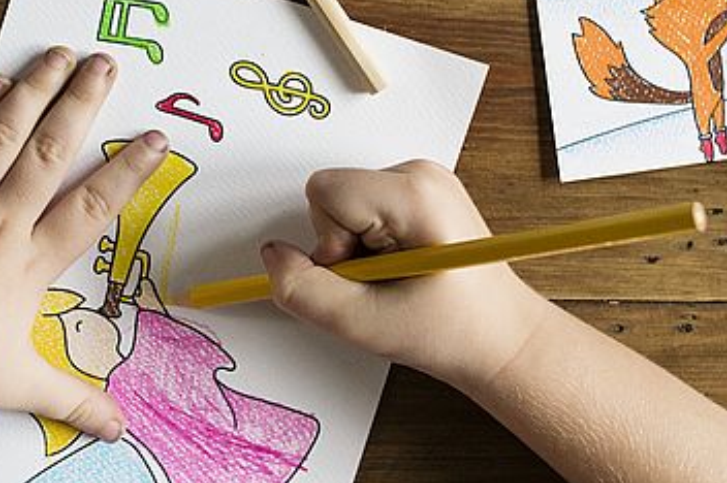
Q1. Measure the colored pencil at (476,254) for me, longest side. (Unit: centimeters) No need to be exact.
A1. 15 cm

